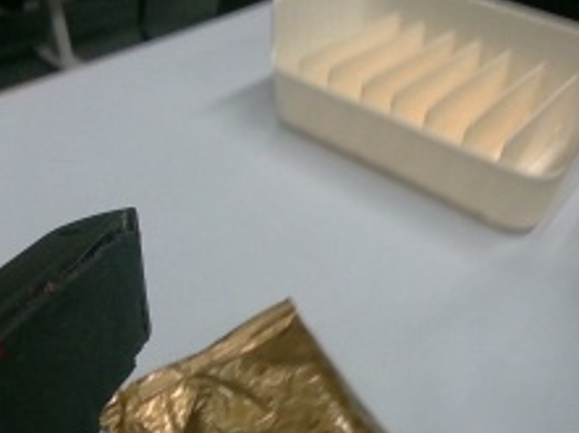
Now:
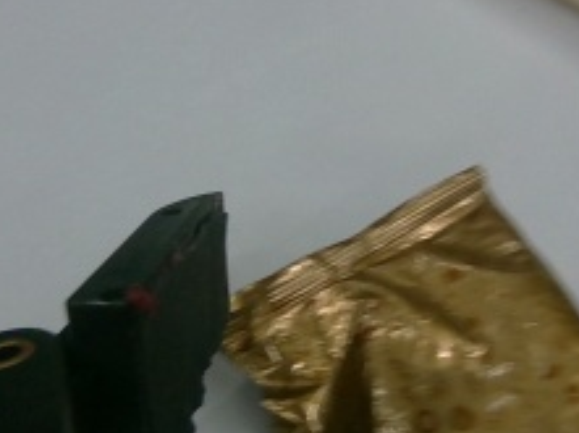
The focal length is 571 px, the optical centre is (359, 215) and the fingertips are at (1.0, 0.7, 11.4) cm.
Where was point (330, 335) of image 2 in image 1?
[178, 413]
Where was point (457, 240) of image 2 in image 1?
[271, 348]
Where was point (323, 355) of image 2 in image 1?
[172, 427]
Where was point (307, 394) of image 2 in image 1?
out of view
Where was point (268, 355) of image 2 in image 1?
[134, 429]
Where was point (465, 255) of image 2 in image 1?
[273, 357]
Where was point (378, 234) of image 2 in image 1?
[218, 348]
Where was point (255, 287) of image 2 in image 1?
[130, 386]
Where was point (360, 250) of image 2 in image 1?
[204, 359]
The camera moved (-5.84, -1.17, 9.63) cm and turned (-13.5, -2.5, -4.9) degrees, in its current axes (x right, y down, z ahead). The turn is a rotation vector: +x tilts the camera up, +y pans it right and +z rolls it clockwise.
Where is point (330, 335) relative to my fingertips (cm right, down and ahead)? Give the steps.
Same point in image 1: (178, 413)
Lens distortion: small
Corrected for the turn = (178, 413) rotated by (13.5, 2.5, 4.9) degrees = (203, 256)
Shift in x = 203 - 330 = -127 px
Pixels from centre = 203 - 359 = -156 px
Depth = (focal length · move right - pixels from centre · move ahead) / shift = (571 · (-5.84) - (-156) · 9.63) / (-127) = (-3334.64 - (-1502.28)) / (-127) = -1832.36 / (-127) = 14.4 cm
Right of the camera = (x - centre x) · depth / focal length = (330 - 359) · 14.4 / 571 = -0.7 cm
Down from the camera = (y - centre y) · depth / focal length = (335 - 215) · 14.4 / 571 = 3.0 cm
Offset = (right, down, depth) - fingertips = (-0.7, 3.0, 14.4) - (1.0, 0.7, 11.4) = (-1.7, 2.3, 3.0) cm
Between the fingers? no
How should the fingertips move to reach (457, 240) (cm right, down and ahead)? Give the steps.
Same point in image 1: (271, 348)
Lens distortion: small
Corrected for the turn = (271, 348) rotated by (13.5, 2.5, 4.9) degrees = (293, 204)
Shift in x = 293 - 457 = -164 px
Pixels from centre = 293 - 359 = -66 px
Depth = (focal length · move right - pixels from centre · move ahead) / shift = (571 · (-5.84) - (-66) · 9.63) / (-164) = (-3334.64 - (-635.58)) / (-164) = -2699.06 / (-164) = 16.5 cm
Right of the camera = (x - centre x) · depth / focal length = (457 - 359) · 16.5 / 571 = 2.8 cm
Down from the camera = (y - centre y) · depth / focal length = (240 - 215) · 16.5 / 571 = 0.7 cm
Offset = (right, down, depth) - fingertips = (2.8, 0.7, 16.5) - (1.0, 0.7, 11.4) = (1.8, 0.0, 5.1) cm
Between the fingers? no
